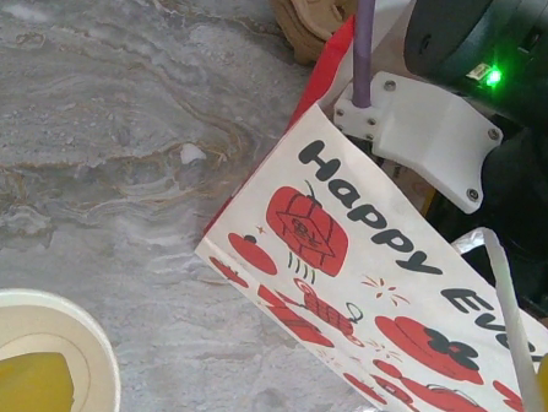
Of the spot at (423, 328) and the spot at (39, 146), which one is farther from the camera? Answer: spot at (39, 146)
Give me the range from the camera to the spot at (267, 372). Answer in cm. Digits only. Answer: 38.8
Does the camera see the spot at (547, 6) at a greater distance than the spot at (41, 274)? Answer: Nope
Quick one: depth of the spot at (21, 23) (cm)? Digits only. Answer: 40.3
